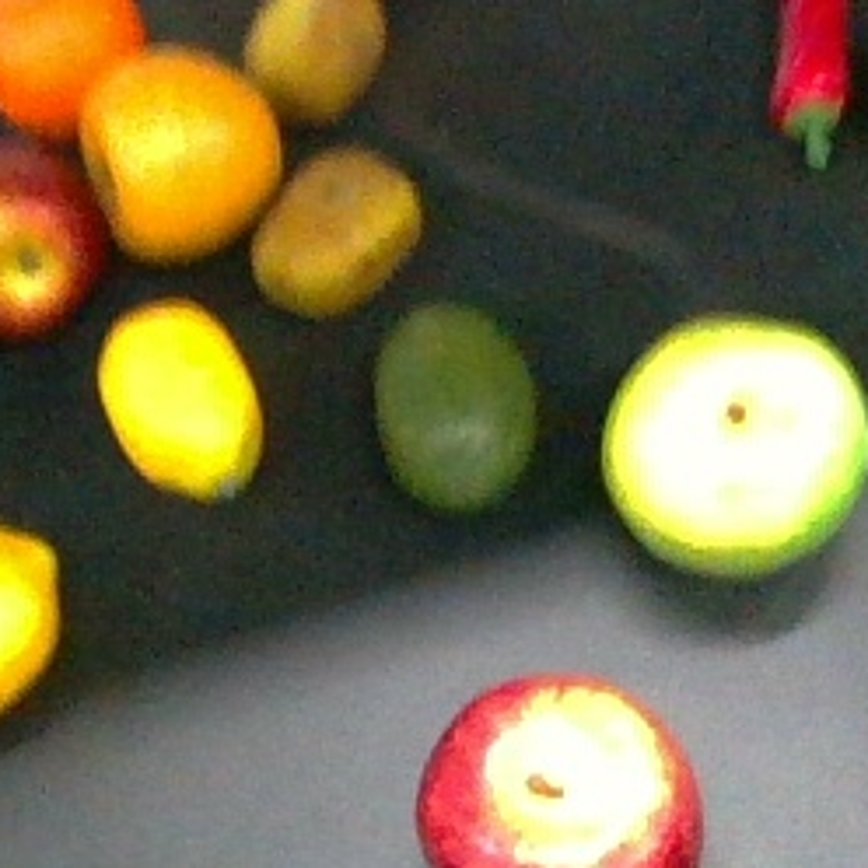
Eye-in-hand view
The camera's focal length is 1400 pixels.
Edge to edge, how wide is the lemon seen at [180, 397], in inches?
Approximately 2.4 inches.
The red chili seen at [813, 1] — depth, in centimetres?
Maybe 61.4 centimetres.
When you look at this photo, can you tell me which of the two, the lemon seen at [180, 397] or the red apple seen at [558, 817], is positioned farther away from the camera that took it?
The more distant is the lemon.
